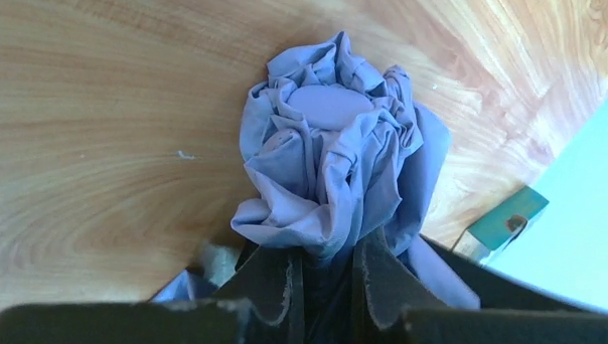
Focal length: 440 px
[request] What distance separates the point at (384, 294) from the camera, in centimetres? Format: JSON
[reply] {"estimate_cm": 7.8}
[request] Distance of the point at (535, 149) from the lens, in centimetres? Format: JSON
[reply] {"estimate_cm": 47.2}
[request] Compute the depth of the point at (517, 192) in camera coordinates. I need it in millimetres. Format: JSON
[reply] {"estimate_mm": 572}
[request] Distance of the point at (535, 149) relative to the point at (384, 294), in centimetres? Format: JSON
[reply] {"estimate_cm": 46.7}
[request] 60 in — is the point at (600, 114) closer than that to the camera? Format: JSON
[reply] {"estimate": true}
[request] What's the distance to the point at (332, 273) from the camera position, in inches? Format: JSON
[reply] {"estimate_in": 3.6}
